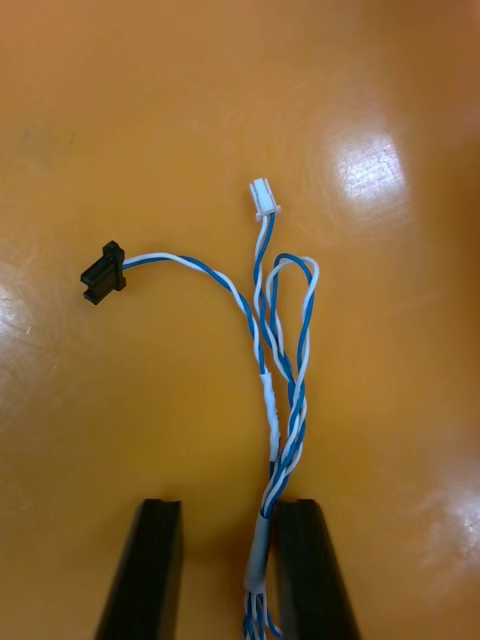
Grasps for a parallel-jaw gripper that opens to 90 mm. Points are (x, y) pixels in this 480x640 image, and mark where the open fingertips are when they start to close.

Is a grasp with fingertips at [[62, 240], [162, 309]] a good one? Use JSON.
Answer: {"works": true}

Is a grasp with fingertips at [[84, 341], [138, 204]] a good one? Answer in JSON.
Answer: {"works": true}

